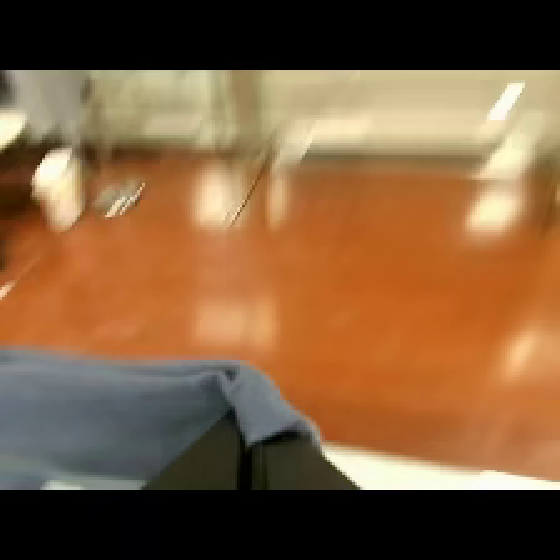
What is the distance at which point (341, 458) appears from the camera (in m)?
0.803

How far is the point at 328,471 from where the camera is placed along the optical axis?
14.2 centimetres

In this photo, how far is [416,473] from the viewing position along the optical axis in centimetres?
77.3

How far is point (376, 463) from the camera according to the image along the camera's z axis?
0.789 meters

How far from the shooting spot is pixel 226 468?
0.144 metres
